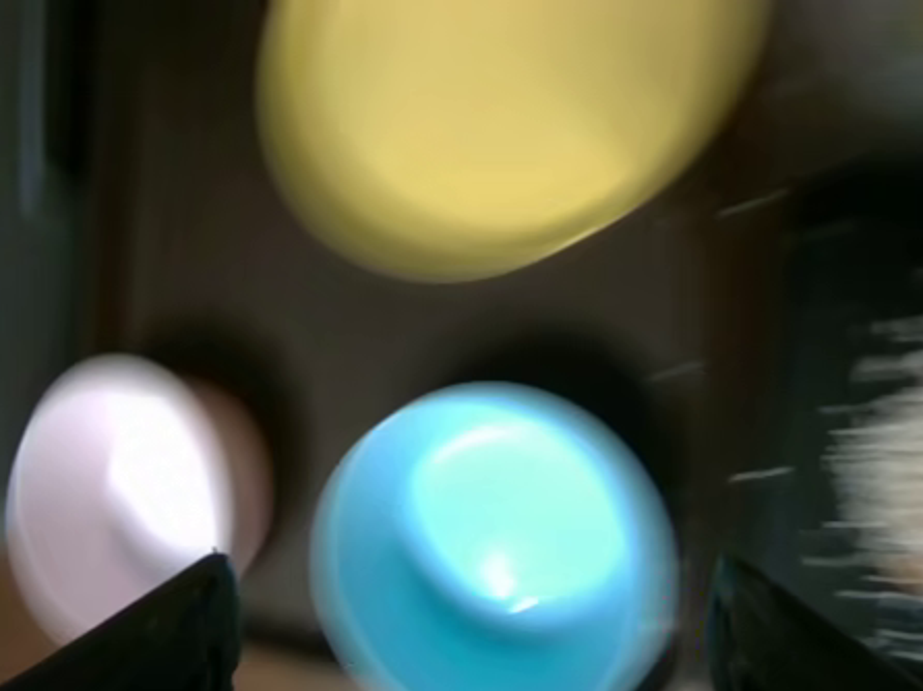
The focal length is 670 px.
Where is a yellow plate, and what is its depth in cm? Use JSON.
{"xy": [479, 123], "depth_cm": 28.0}
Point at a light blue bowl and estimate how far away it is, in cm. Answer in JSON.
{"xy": [493, 541], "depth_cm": 27.4}
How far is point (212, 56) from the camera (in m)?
0.327
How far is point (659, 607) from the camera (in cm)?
25.8
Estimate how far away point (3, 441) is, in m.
0.315
